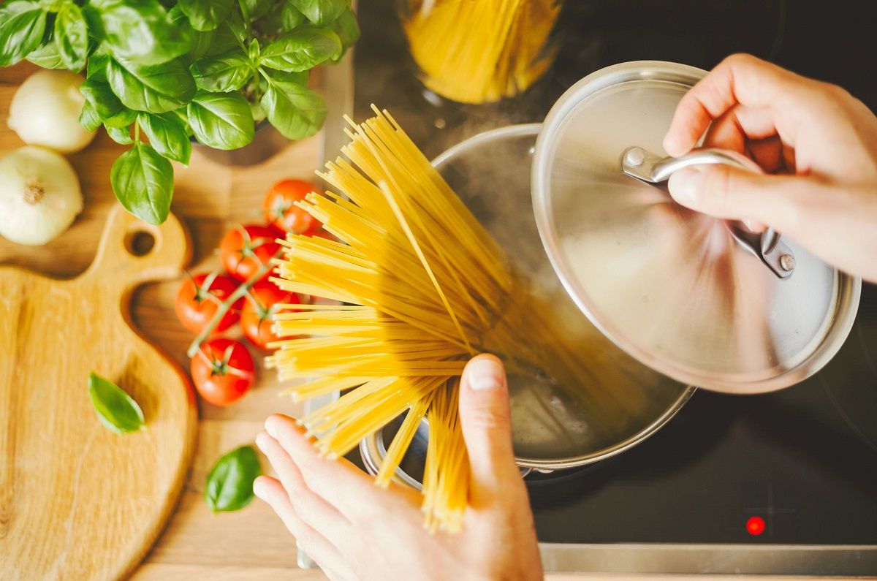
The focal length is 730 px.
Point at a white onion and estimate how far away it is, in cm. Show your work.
Position in the image: (50, 112)
Opposite edges: (31, 75), (71, 152)
Span in pixels = √((71 - 31)² + (152 - 75)²) = 87 px
Real span ≈ 5.6 cm
Distance = focal length × real span / span in pixels = 730 × 5.6 / 87 = 47.0 cm
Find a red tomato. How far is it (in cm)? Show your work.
Position in the image: (263, 311)
Opposite edges: (251, 342), (273, 283)
Span in pixels = √((273 - 251)² + (342 - 283)²) = 63 px
Real span ≈ 4.1 cm
Distance = focal length × real span / span in pixels = 730 × 4.1 / 63 = 47.5 cm
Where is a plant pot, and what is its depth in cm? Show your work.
Position in the image: (250, 150)
Opposite edges: (204, 156), (289, 139)
Span in pixels = √((289 - 204)² + (156 - 139)²) = 87 px
Real span ≈ 5.7 cm
Distance = focal length × real span / span in pixels = 730 × 5.7 / 87 = 47.8 cm
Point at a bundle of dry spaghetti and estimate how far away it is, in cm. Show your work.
Position in the image: (405, 311)
Opposite edges: (359, 126), (454, 529)
Span in pixels = √((454 - 359)² + (529 - 126)²) = 414 px
Real span ≈ 20.7 cm
Distance = focal length × real span / span in pixels = 730 × 20.7 / 414 = 36.5 cm
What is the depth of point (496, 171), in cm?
44.3
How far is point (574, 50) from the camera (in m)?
0.504
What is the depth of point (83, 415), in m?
0.470
